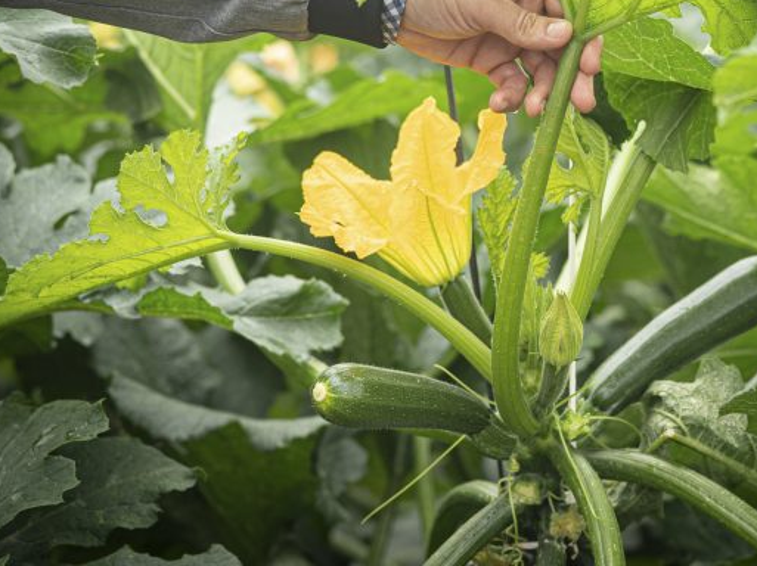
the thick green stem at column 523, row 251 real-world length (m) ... 0.27
